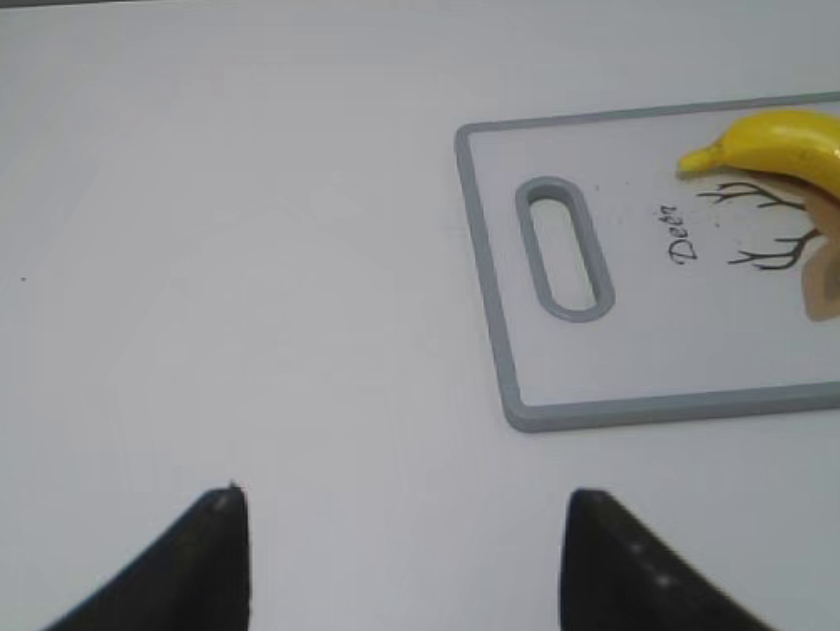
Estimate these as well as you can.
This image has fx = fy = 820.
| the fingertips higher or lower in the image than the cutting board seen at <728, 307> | Lower. |
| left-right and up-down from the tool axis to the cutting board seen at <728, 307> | 16.8 cm right, then 6.1 cm down. |
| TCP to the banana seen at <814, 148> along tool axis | 35.8 cm. |
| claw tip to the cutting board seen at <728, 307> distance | 34.6 cm. |
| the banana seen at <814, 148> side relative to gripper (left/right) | Right. |
